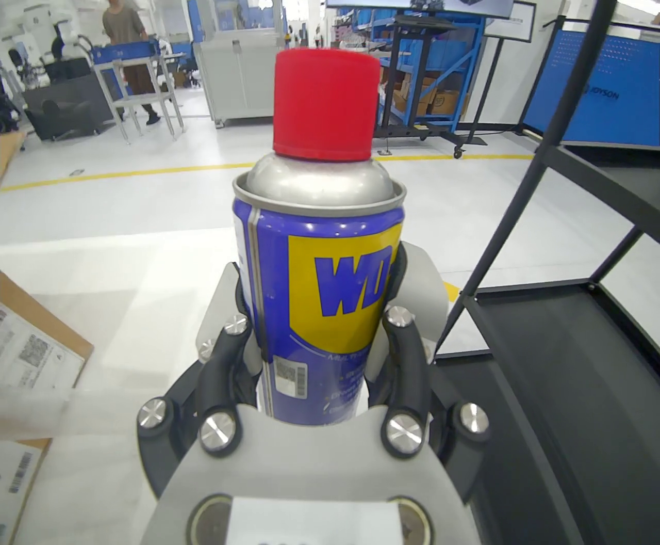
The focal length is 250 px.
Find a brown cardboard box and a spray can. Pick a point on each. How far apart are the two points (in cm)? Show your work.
Brown cardboard box: at (49, 345), depth ≈ 22.7 cm
Spray can: at (319, 212), depth ≈ 6.9 cm
Difference in the image plane ≈ 28.4 cm
Depth difference = 22.7 - 6.9 = 15.8 cm
Straight-line distance = √(difference in the image plane² + depth difference²) = √(28.4² + 15.8²) = 32.5 cm
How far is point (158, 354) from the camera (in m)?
0.279
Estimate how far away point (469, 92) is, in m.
2.515
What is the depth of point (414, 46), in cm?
201.0
